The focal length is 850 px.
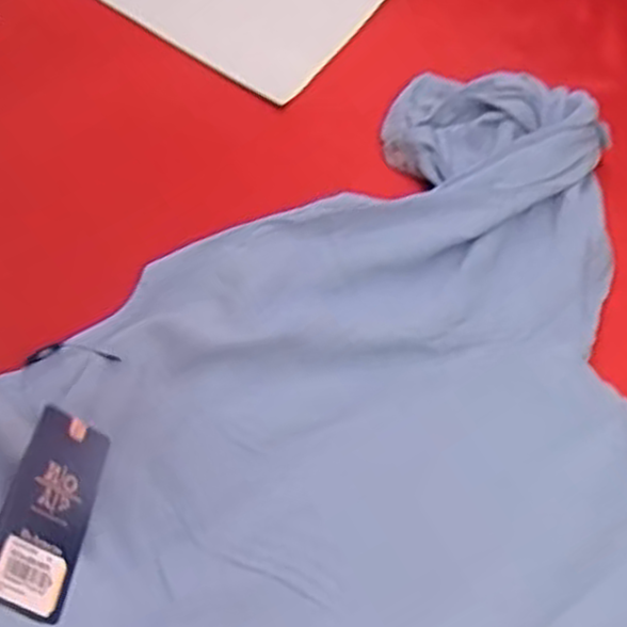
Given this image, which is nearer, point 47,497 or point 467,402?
point 47,497

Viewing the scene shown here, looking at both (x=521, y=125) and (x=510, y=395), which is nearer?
(x=510, y=395)

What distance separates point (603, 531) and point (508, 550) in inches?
2.33

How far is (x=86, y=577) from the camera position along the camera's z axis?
17.38 inches

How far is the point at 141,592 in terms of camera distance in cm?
45.4

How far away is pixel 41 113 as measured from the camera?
27.46 inches

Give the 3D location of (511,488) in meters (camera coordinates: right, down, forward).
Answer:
(0.120, 0.107, 0.524)

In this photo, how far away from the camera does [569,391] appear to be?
54.9 cm

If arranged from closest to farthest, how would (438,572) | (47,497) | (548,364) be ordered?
(47,497)
(438,572)
(548,364)

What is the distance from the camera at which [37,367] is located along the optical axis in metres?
0.517

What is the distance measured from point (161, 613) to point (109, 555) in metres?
0.042

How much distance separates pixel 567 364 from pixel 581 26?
12.49 inches

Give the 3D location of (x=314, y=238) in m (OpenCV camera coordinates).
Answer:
(0.000, -0.051, 0.575)

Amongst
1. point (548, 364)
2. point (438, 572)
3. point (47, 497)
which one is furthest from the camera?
point (548, 364)

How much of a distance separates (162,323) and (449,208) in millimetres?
211

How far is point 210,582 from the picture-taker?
473 mm

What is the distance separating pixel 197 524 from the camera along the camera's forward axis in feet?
1.595

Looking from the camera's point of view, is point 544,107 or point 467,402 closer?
point 467,402

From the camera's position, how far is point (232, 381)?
524 mm

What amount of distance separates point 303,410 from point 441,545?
11.4 cm

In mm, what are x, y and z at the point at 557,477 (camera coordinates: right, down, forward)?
(149, 100, 528)

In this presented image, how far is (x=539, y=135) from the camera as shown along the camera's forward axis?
0.601 m

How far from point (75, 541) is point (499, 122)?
15.81 inches
